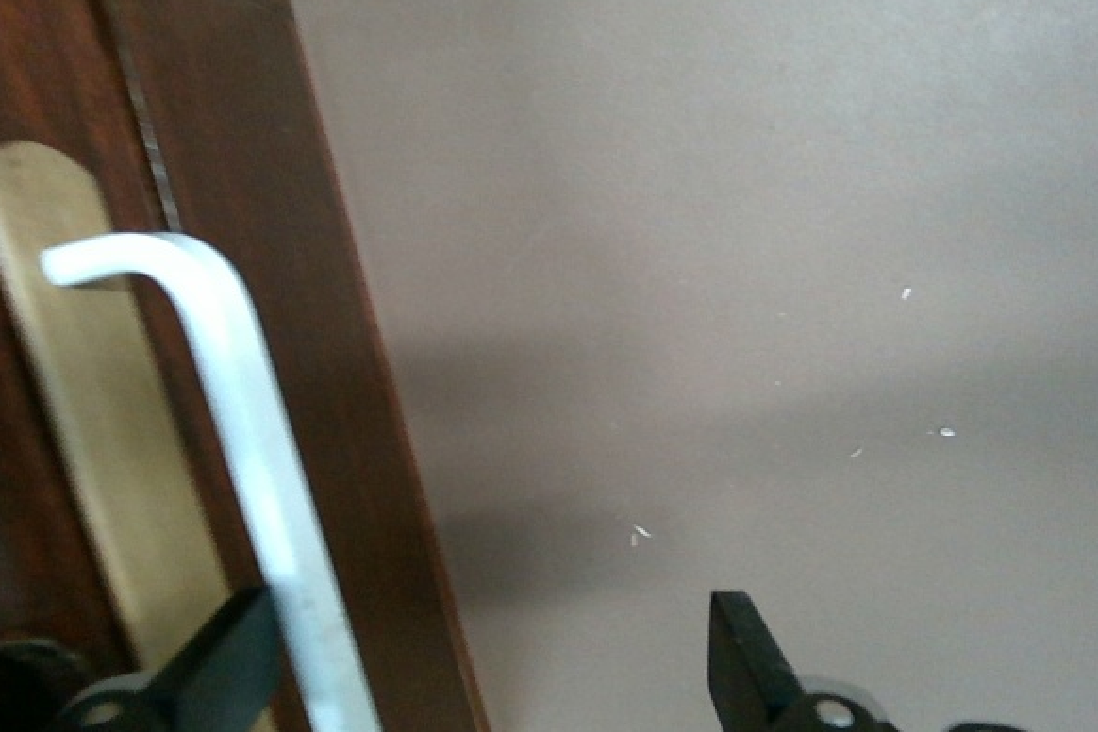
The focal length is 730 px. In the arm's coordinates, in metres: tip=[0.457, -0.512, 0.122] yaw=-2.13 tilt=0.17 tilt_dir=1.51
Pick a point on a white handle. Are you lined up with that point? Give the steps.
White handle: pixel (204, 287)
Where the gripper would land: (565, 451)
Offset right in the picture ≈ -0.047 m
Offset up in the picture ≈ 0.079 m
Picture right, in the arm's axes = (cos(yaw), sin(yaw)) = (cos(-2.13), sin(-2.13)) = (-0.531, -0.848)
Picture up, in the arm's axes = (-sin(yaw), cos(yaw)) = (0.848, -0.531)
Move = offset right * picture right + offset up * picture up = -0.047 * (-0.531, -0.848) + 0.079 * (0.848, -0.531) = (0.092, -0.002) m
New position = tip + move = (0.457, -0.512) + (0.092, -0.002) = (0.549, -0.514) m
Distance to move = sqrt(0.092^2 + (-0.002)^2) = 0.092 m
Lined up (within 0.02 m)? 0.092 >= 0.02, so no
